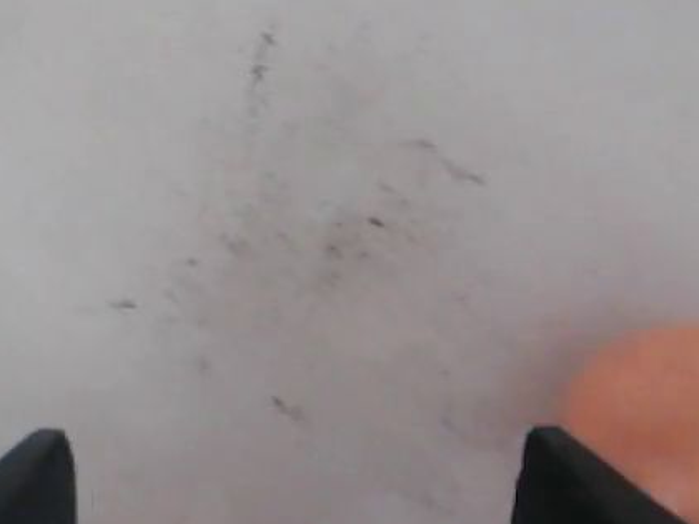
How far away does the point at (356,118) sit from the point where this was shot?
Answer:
6.9 inches.
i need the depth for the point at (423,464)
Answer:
6.9 inches.
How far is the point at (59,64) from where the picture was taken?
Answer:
6.8 inches.
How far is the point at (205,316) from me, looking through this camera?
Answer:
6.8 inches.
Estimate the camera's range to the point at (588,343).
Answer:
7.0 inches.
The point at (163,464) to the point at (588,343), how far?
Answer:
3.7 inches.
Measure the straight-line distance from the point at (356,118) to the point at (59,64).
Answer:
2.6 inches.
